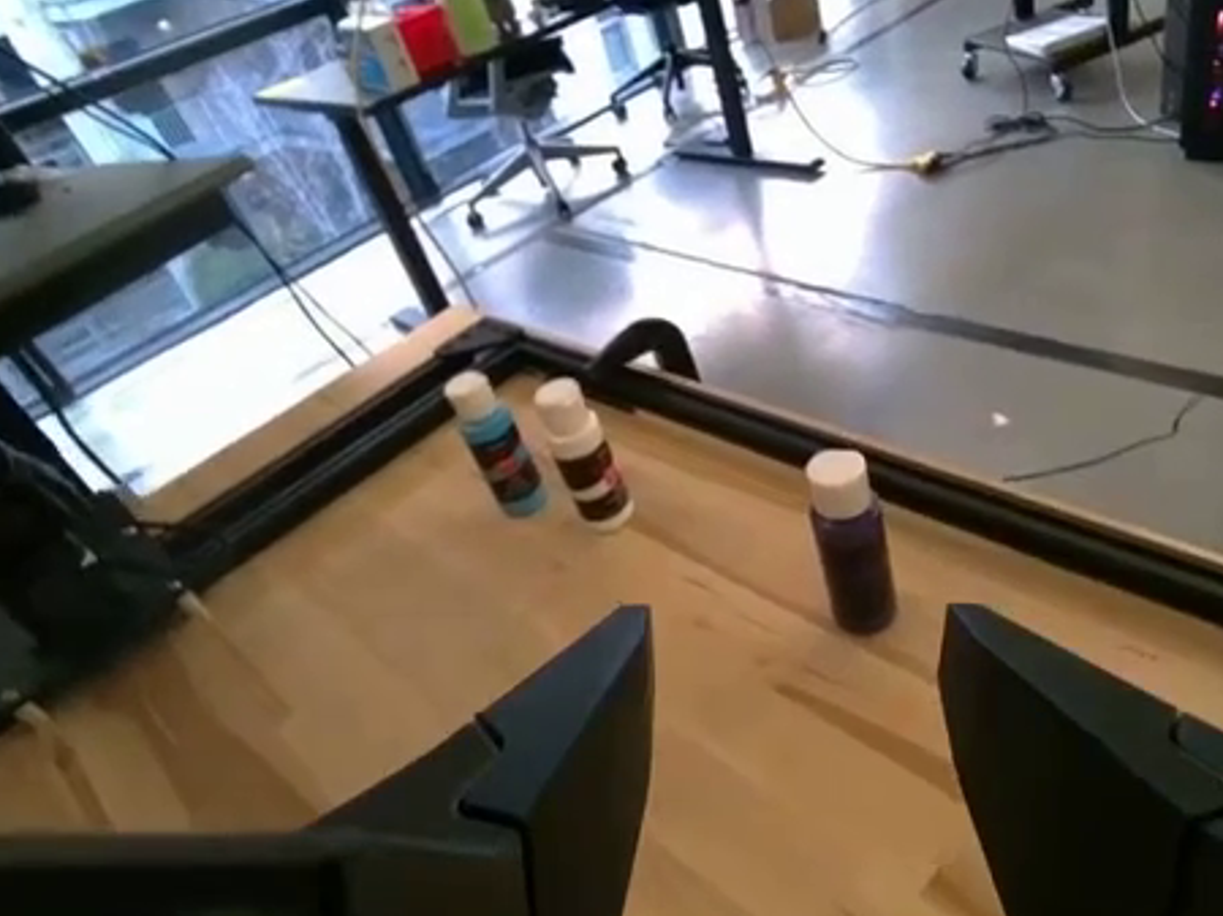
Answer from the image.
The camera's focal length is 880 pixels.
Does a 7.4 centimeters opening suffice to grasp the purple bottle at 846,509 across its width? Yes
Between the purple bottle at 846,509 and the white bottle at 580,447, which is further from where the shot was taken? The white bottle
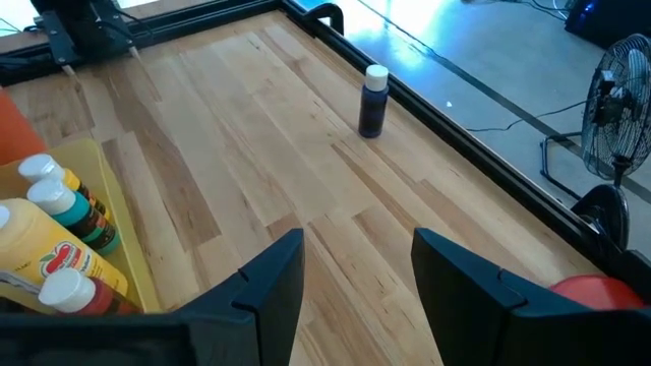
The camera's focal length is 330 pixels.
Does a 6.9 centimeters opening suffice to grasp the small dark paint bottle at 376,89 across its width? Yes
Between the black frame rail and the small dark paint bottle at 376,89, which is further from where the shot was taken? The black frame rail
